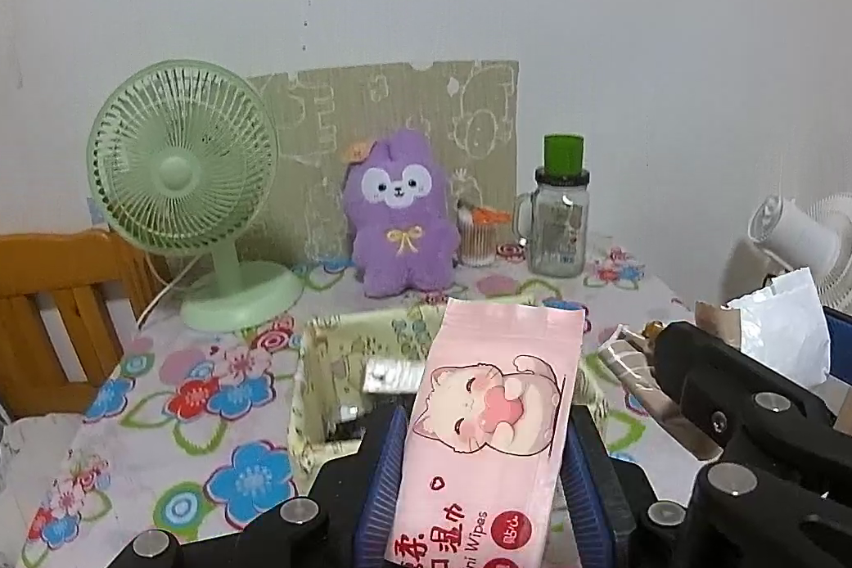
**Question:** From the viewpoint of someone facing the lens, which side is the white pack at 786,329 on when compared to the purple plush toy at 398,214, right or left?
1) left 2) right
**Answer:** 1

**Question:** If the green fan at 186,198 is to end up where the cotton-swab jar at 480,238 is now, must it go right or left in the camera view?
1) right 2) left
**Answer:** 1

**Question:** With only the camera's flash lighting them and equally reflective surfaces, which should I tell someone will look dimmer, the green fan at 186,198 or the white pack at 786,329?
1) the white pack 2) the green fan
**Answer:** 2

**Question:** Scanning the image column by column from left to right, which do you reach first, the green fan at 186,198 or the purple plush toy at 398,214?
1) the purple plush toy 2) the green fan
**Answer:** 2

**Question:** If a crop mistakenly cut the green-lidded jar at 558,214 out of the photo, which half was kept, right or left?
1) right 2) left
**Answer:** 2

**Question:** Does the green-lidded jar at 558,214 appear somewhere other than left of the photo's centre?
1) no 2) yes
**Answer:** 2

